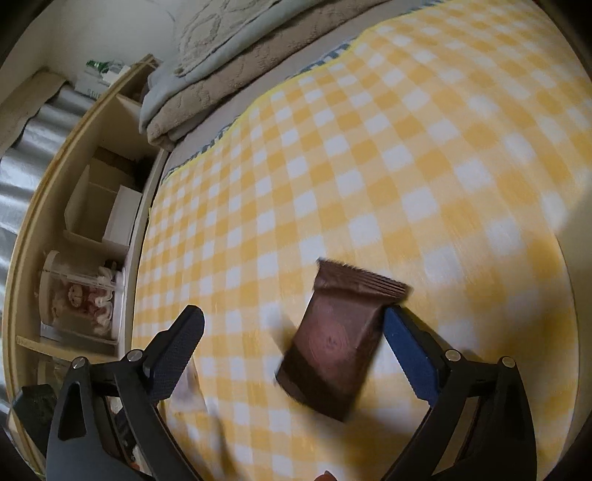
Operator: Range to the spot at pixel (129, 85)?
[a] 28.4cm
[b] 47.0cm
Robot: b
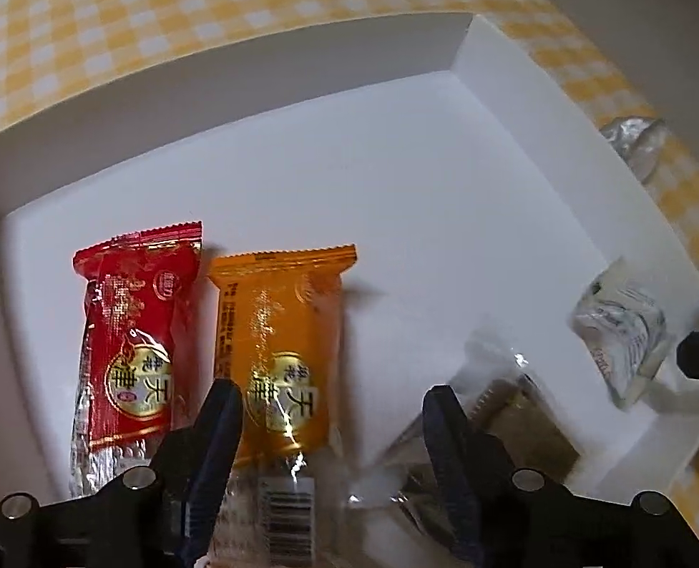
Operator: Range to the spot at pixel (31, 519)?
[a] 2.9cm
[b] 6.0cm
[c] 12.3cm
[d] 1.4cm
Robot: b
